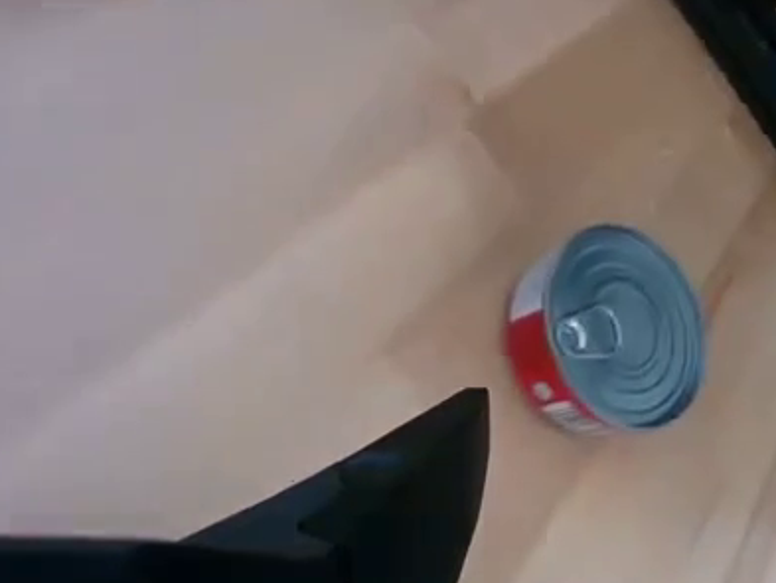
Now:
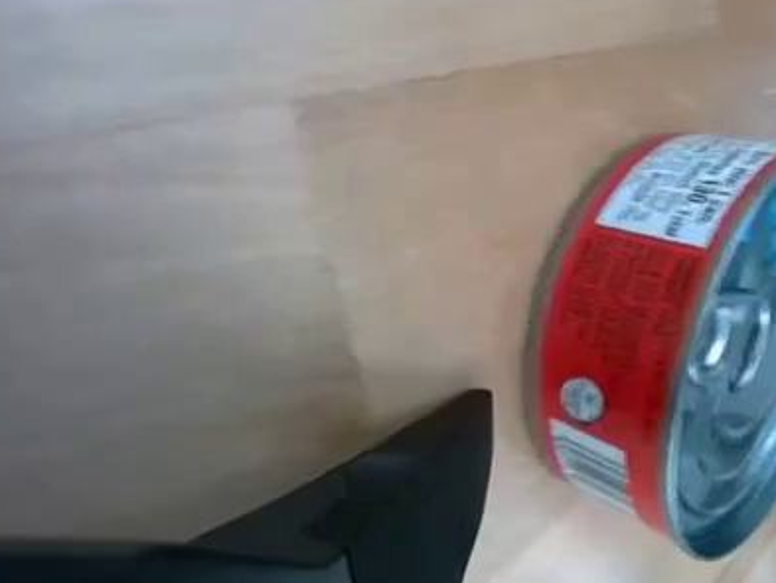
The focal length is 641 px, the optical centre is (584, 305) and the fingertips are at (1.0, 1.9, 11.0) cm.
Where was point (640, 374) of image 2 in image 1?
[542, 375]
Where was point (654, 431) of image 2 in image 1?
[569, 393]
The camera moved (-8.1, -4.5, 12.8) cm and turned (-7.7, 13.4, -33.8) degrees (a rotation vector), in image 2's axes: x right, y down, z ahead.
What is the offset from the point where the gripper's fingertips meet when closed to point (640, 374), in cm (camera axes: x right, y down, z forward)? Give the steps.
Match in image 1: (542, 375)
Lens distortion: small
With the camera's turn undone = (542, 375) rotated by (7.7, -13.4, 33.8) degrees = (387, 213)
Disparity in x = 387 - 640 = -253 px
Pixels from centre = 387 - 584 = -197 px
Depth = (focal length * move right - pixels from centre * move ahead) / disparity = (641 * (-8.1) - (-197) * 12.8) / (-253) = (-5192.1 - (-2521.6)) / (-253) = -2670.5 / (-253) = 10.6 cm
Right of the camera = (x - centre x) * depth / focal length = (640 - 584) * 10.6 / 641 = 0.9 cm
Down from the camera = (y - centre y) * depth / focal length = (374 - 305) * 10.6 / 641 = 1.1 cm
From the fingertips = (right, down, depth) - fingertips = (0.9, 1.1, 10.6) - (1.0, 1.9, 11.0) = (-0.1, -0.8, -0.4) cm
Between the fingers? yes
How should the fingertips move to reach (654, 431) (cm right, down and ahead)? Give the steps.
Match in image 1: (569, 393)
Lens distortion: small
With the camera's turn undone = (569, 393) rotated by (7.7, -13.4, 33.8) degrees = (401, 245)
Disparity in x = 401 - 654 = -253 px
Pixels from centre = 401 - 584 = -183 px
Depth = (focal length * move right - pixels from centre * move ahead) / disparity = (641 * (-8.1) - (-183) * 12.8) / (-253) = (-5192.1 - (-2342.4)) / (-253) = -2849.7 / (-253) = 11.3 cm
Right of the camera = (x - centre x) * depth / focal length = (654 - 584) * 11.3 / 641 = 1.2 cm
Down from the camera = (y - centre y) * depth / focal length = (431 - 305) * 11.3 / 641 = 2.2 cm
From the fingertips = (right, down, depth) - fingertips = (1.2, 2.2, 11.3) - (1.0, 1.9, 11.0) = (0.2, 0.3, 0.3) cm
Between the fingers? yes
